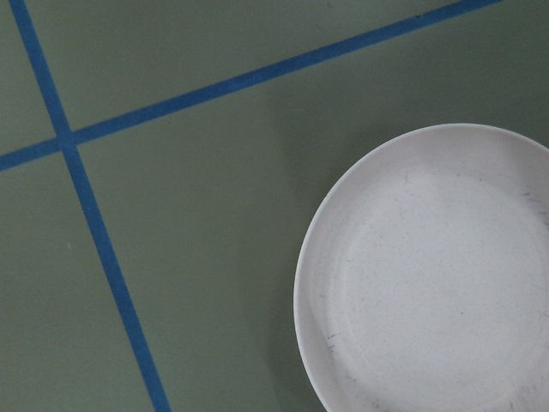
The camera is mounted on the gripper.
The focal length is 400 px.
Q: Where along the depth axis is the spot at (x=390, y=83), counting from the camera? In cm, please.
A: 28.7 centimetres.
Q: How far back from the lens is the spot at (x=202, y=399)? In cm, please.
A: 26.8 centimetres.
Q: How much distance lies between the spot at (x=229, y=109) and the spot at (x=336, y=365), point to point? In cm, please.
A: Just about 18.7 centimetres.
